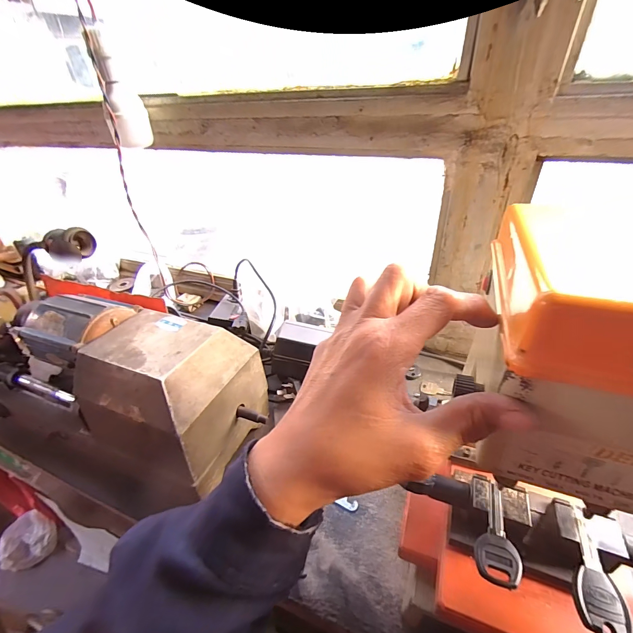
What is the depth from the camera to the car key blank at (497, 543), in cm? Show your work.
Edge pixels: (490, 482), (520, 583)
Real size parallel to the image plane ≈ 7.2 cm
Apparent size = sqrt((520 - 490)^2 + (583 - 482)^2) = 105 px
Focal length ≈ 340 px
Distance from the camera = focal length * real size / apparent size = 340 * 7.2 / 105 = 23.3 cm
